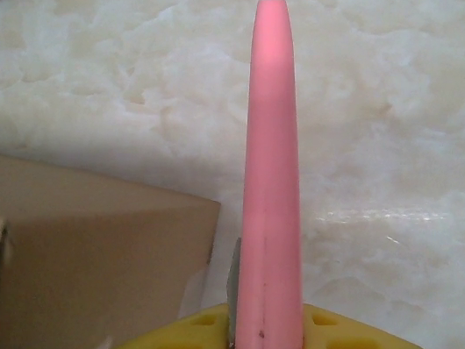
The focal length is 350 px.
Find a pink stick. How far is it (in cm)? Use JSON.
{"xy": [269, 331], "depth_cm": 6.3}
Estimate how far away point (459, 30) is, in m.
0.203
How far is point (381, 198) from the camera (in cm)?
20.7
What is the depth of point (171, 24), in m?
0.221
